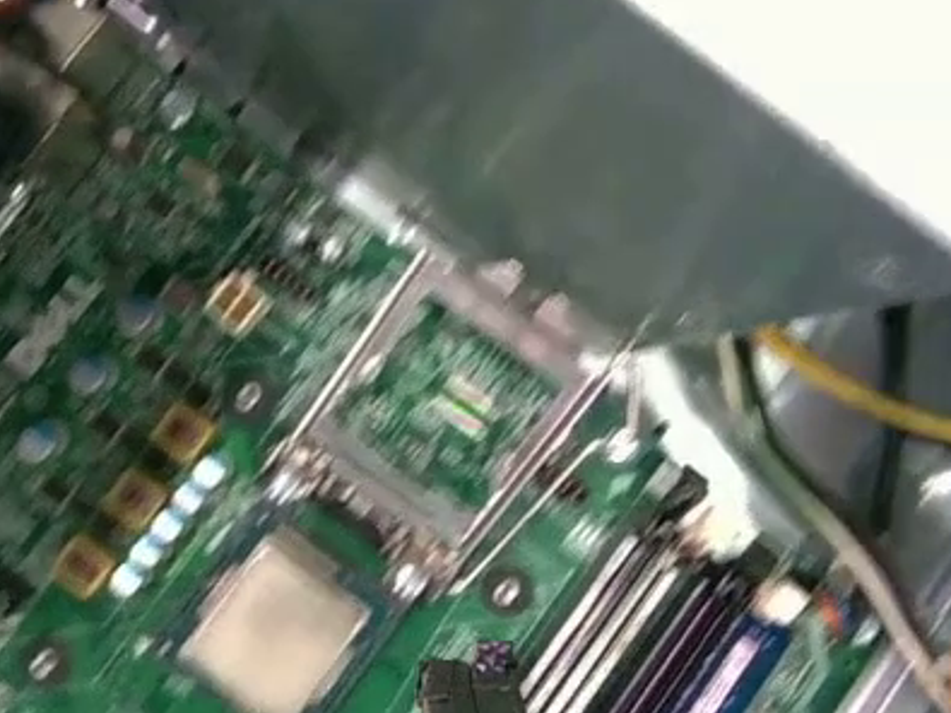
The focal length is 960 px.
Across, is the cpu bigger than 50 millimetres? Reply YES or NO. NO
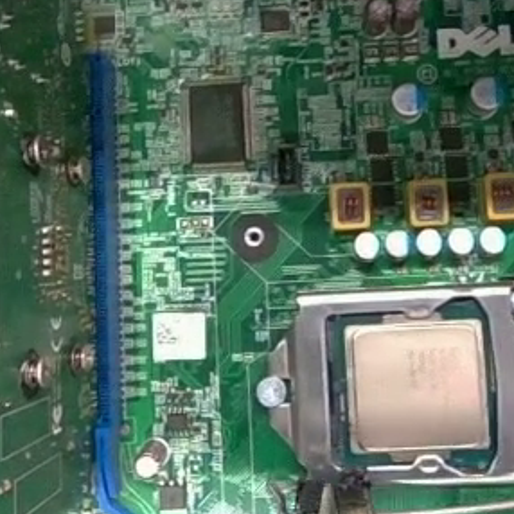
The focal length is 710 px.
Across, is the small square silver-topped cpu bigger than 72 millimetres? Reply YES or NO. NO
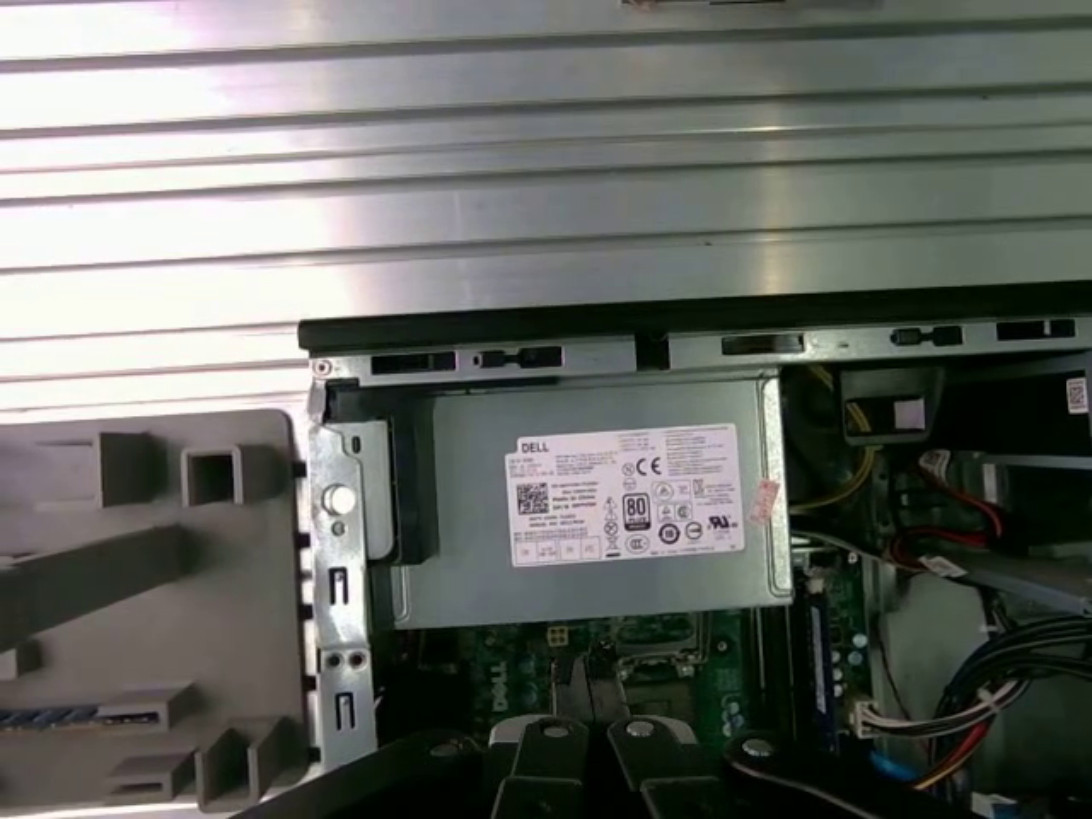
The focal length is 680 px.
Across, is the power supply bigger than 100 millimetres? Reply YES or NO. NO
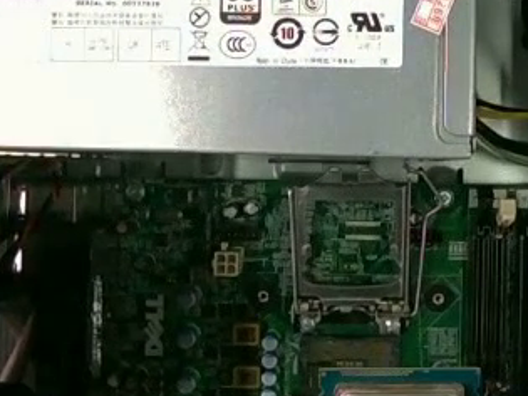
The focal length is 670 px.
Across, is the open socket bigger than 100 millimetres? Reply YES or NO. NO
